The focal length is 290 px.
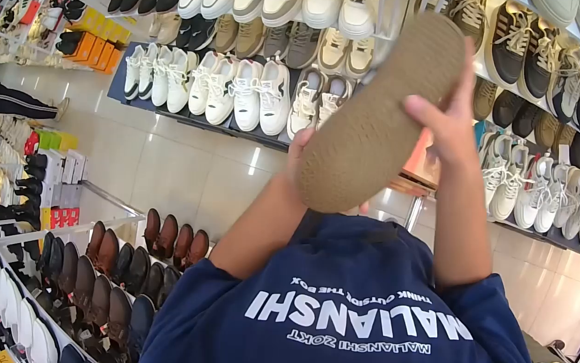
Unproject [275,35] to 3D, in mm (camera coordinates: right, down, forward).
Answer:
(-66, -564, 1000)

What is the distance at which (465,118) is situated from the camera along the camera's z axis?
27.7 cm

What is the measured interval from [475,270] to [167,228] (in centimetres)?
162.9

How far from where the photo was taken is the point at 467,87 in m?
0.273

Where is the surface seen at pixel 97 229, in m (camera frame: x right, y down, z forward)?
(-0.971, 0.222, 1.177)

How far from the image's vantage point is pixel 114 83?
4.093ft

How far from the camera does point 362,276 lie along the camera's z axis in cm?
32.2

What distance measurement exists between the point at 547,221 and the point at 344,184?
1028mm

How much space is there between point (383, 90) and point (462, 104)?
9.9 cm

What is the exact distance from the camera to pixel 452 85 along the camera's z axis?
26.9 cm

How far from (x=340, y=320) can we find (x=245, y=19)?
0.785 metres

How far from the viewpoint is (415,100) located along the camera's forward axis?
0.266m

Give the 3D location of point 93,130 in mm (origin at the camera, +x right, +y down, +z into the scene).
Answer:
(-2087, -558, 2444)

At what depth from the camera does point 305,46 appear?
968 mm

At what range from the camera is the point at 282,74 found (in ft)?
3.193

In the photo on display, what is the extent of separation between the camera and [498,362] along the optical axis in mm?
181
